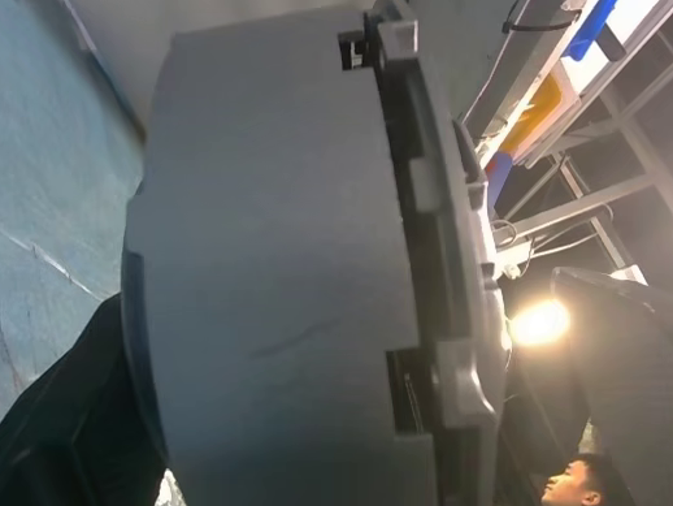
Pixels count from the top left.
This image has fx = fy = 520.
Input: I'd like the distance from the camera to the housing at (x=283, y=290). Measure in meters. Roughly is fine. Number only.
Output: 0.06
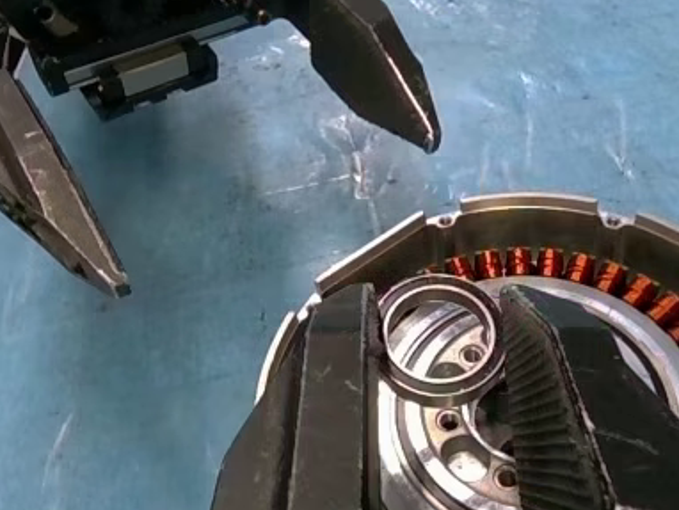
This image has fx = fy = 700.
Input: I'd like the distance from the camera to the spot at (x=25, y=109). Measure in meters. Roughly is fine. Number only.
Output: 0.14
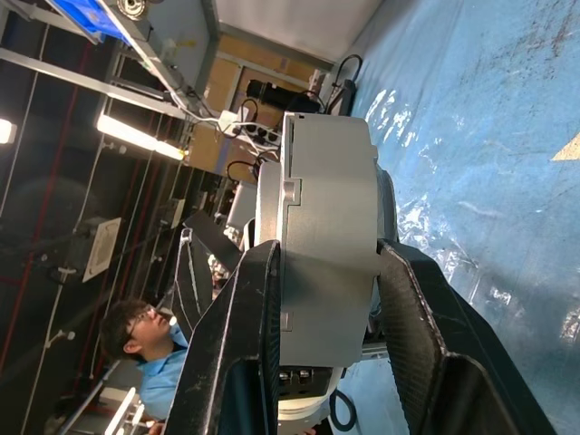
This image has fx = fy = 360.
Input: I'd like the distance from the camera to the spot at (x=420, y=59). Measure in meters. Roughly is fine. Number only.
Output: 0.43
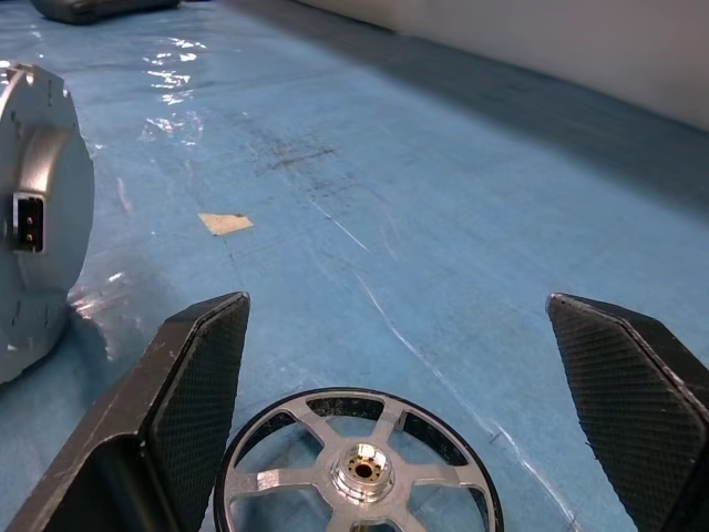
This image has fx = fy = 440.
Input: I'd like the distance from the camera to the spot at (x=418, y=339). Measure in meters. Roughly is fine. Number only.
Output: 0.21
